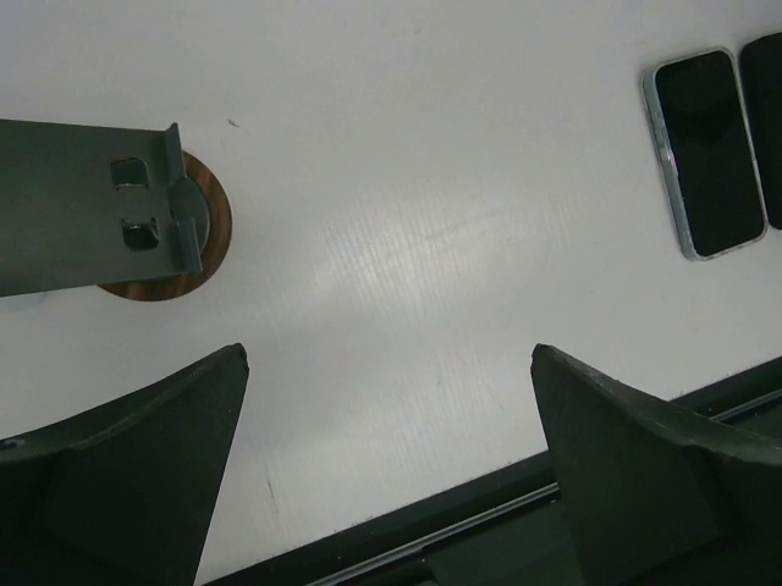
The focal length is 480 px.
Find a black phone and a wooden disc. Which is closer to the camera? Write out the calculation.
Black phone: pixel (693, 94), depth ~ 34.9 cm
Wooden disc: pixel (172, 287), depth ~ 28.4 cm
Compare the depths: 28.4 < 34.9
Closer: wooden disc
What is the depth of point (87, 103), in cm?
27.2
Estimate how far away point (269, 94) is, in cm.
29.4
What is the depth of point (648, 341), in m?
0.362
